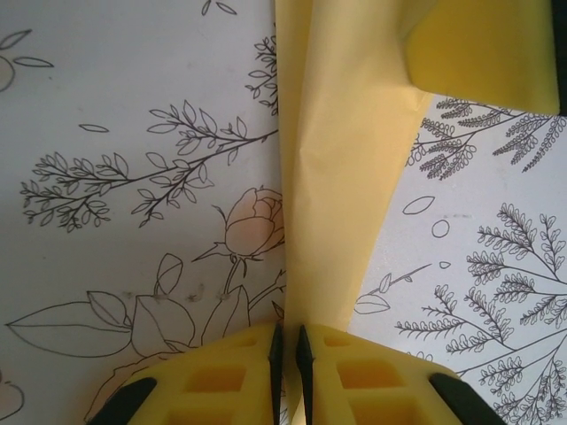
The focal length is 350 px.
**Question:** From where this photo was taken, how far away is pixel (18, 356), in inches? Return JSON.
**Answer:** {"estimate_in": 3}

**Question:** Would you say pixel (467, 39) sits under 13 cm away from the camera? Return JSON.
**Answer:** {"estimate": true}

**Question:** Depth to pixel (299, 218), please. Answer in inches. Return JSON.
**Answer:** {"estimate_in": 3}

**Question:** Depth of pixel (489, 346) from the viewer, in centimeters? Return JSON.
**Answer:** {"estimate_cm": 12}

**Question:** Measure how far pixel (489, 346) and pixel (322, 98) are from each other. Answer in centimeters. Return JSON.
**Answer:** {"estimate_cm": 10}

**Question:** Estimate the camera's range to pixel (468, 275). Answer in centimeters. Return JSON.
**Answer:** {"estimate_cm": 11}

